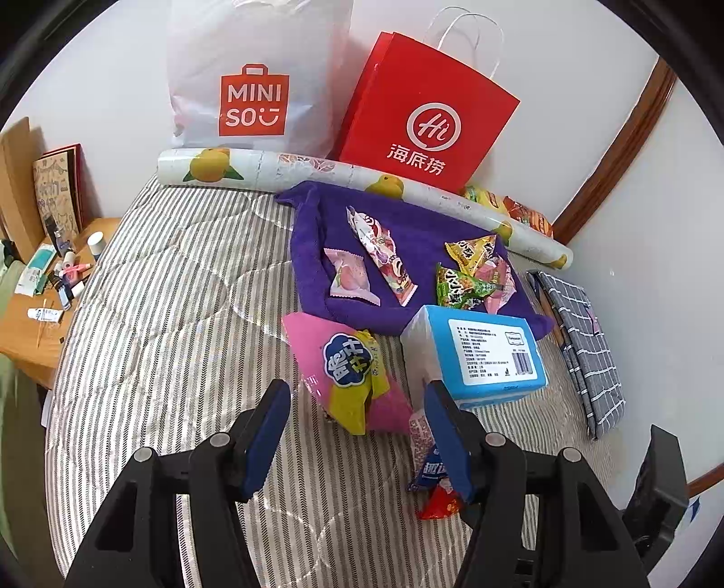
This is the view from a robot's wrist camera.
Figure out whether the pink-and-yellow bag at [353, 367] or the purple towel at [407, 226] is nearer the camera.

the pink-and-yellow bag

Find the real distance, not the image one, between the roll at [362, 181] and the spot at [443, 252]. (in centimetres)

16.2 centimetres

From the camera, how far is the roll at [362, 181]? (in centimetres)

35.3 centimetres

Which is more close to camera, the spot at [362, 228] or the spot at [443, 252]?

the spot at [362, 228]

